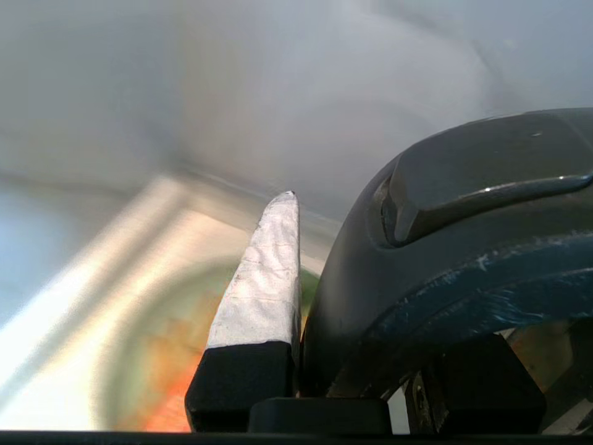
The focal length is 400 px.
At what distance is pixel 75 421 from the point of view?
293mm

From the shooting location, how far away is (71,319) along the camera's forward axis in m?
0.33

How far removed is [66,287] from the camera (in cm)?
33.2

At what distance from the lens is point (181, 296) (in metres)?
0.37

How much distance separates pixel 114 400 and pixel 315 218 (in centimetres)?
22.8

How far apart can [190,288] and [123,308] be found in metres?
0.06

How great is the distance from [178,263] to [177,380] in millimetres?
115

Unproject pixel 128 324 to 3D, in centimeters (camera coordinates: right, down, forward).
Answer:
(-14.6, 8.8, 34.9)

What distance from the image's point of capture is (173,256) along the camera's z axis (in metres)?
0.40

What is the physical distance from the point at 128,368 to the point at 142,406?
0.03 m

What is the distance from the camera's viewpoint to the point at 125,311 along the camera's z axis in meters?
0.36

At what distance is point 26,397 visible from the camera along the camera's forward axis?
11.78 inches

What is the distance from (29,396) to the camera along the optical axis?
30.0cm

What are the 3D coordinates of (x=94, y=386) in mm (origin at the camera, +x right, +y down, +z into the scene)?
(-156, 127, 310)

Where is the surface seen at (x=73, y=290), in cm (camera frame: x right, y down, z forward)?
(-18.3, 5.6, 33.2)

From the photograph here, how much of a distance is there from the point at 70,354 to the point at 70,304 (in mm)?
41

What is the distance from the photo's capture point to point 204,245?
41.0 cm

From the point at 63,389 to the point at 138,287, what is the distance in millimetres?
101
